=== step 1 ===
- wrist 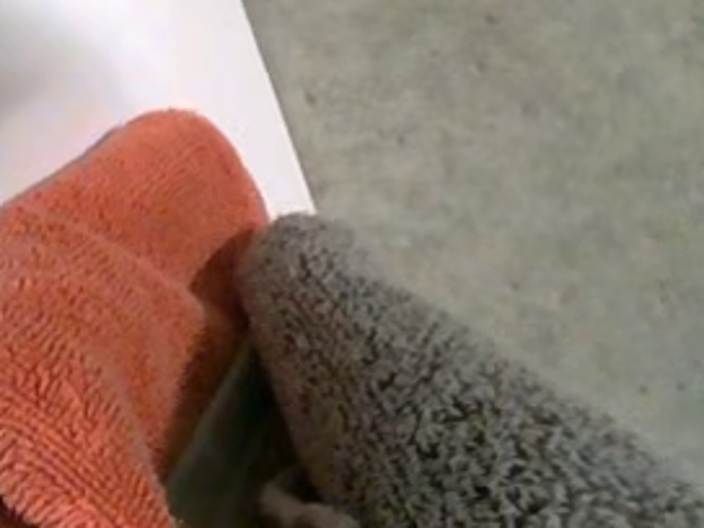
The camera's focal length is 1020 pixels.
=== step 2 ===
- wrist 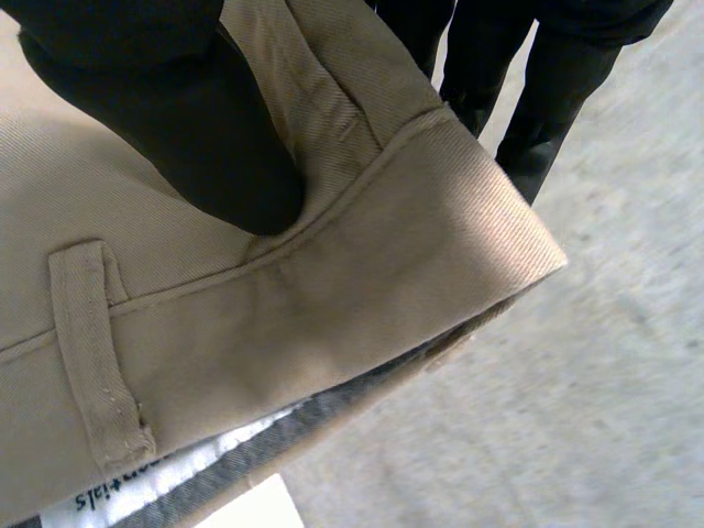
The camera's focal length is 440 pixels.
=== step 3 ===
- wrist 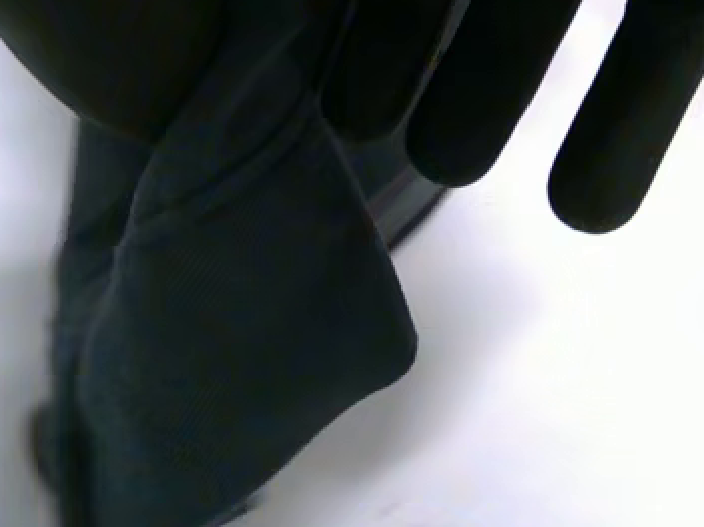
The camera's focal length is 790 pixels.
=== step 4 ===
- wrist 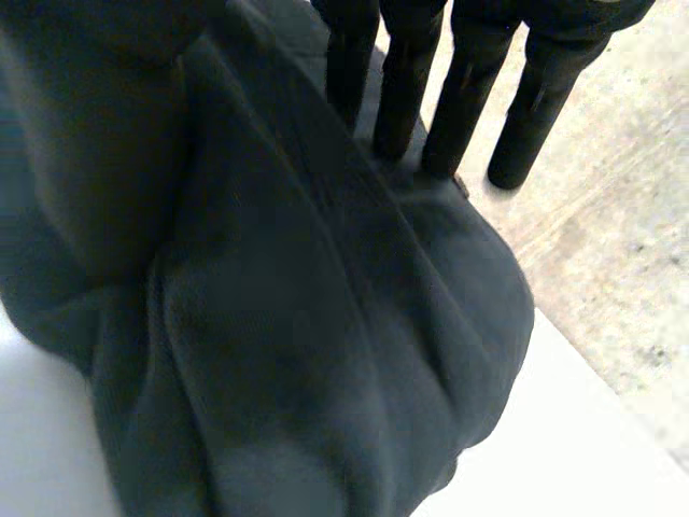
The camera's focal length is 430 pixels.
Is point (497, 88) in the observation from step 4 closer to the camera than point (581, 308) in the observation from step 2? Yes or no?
no
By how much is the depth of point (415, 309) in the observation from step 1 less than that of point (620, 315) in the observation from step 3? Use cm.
5.6 centimeters
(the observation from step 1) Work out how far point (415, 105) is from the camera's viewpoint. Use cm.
57.9 centimeters
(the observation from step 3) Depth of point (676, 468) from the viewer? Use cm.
23.5 centimeters
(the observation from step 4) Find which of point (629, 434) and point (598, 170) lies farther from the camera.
point (598, 170)
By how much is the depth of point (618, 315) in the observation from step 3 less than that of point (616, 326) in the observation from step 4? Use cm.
29.1 centimeters
